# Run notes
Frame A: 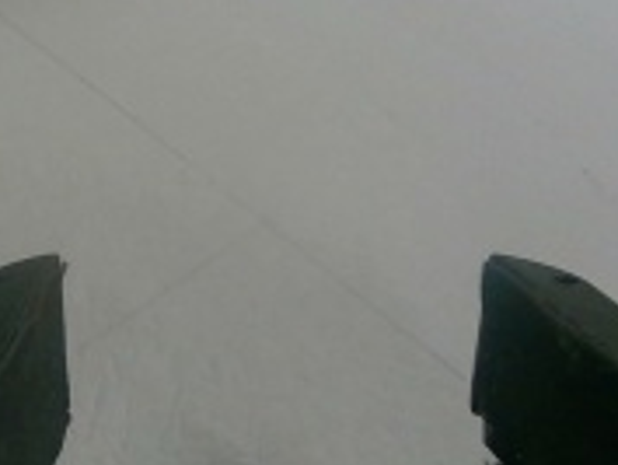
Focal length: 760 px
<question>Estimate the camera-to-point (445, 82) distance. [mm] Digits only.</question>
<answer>241</answer>
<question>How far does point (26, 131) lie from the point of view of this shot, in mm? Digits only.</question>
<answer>188</answer>
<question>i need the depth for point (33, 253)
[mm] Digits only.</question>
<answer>162</answer>
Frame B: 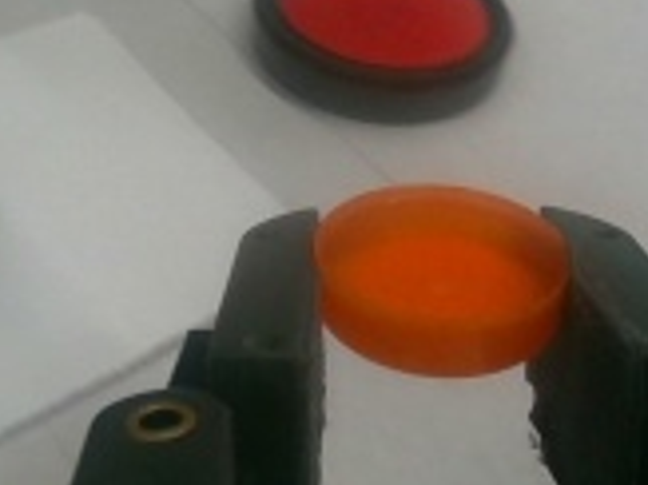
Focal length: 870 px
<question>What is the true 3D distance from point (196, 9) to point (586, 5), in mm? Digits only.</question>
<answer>117</answer>
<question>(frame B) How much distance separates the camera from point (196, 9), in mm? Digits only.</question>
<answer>236</answer>
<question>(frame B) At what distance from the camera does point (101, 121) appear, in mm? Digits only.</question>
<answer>203</answer>
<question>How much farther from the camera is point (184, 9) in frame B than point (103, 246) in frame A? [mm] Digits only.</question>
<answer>67</answer>
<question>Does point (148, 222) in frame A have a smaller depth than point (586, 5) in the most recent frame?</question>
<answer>yes</answer>
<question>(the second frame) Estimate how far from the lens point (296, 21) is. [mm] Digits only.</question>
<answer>217</answer>
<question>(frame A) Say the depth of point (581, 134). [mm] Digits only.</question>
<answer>235</answer>
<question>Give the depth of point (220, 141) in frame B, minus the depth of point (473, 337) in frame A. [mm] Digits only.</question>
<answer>30</answer>
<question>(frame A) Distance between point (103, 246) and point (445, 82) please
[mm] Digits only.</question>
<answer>123</answer>
